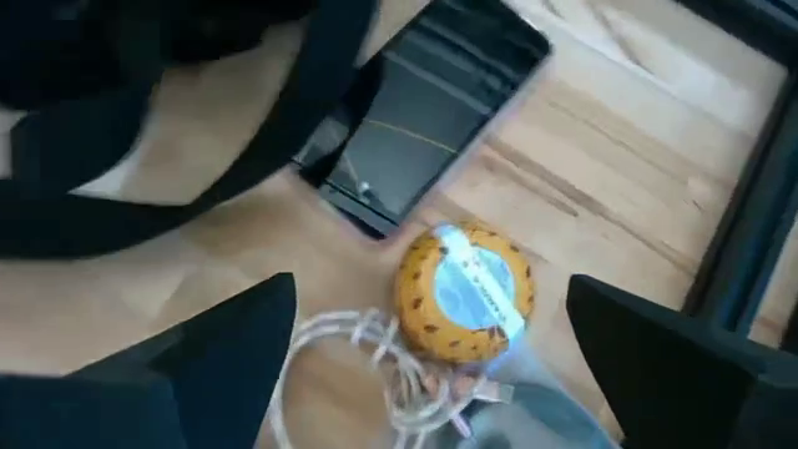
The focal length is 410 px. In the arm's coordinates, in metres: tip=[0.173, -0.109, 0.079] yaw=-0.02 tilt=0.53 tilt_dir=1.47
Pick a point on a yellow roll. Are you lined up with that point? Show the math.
Yellow roll: pixel (465, 293)
Where the gripper would land: (417, 294)
Gap right in the picture ~ 0.020 m
Gap up in the picture ~ 0.000 m
Picture right, in the arm's axes = (cos(yaw), sin(yaw)) = (cos(-0.02), sin(-0.02)) = (1.000, -0.020)
Picture up, in the arm's axes = (-sin(yaw), cos(yaw)) = (0.020, 1.000)
Move = gap right * picture right + gap up * picture up = 0.020 * (1.000, -0.020) + 0.000 * (0.020, 1.000) = (0.020, 0.000) m
Goal = tip + move = (0.173, -0.109) + (0.020, 0.000) = (0.193, -0.109) m
Distance to move = sqrt(0.020**2 + 0.000**2) = 0.02000 m
Lined up (within 0.02 m)? 0.02000 >= 0.02, so no
